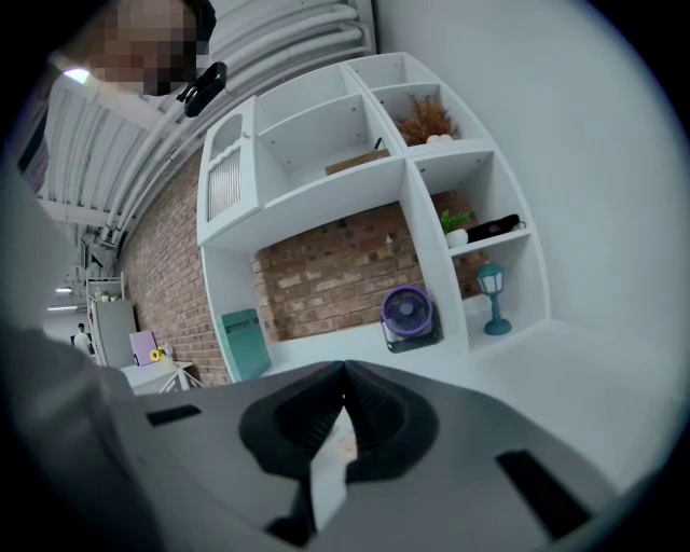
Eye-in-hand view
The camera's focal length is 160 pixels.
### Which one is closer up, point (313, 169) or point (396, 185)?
point (396, 185)

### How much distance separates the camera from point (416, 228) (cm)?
45.9

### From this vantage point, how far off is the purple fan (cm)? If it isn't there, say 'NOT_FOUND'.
45.9

